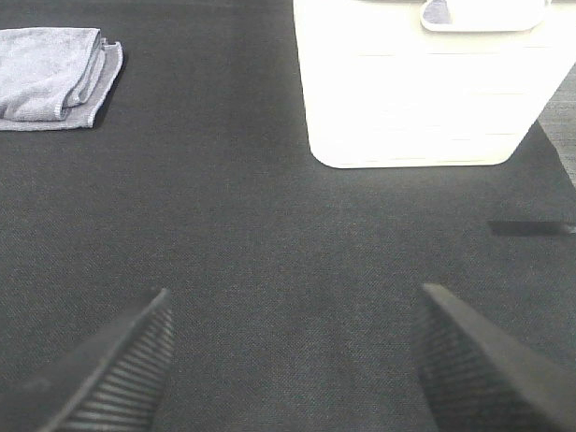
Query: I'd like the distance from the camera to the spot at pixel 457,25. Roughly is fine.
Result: about 33 cm
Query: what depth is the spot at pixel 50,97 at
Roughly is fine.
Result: about 50 cm
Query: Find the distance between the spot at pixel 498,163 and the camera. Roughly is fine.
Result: about 49 cm
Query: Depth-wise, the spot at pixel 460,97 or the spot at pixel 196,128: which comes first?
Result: the spot at pixel 460,97
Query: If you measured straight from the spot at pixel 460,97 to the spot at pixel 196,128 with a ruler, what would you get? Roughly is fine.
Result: about 27 cm
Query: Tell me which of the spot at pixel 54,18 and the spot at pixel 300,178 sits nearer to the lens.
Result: the spot at pixel 300,178
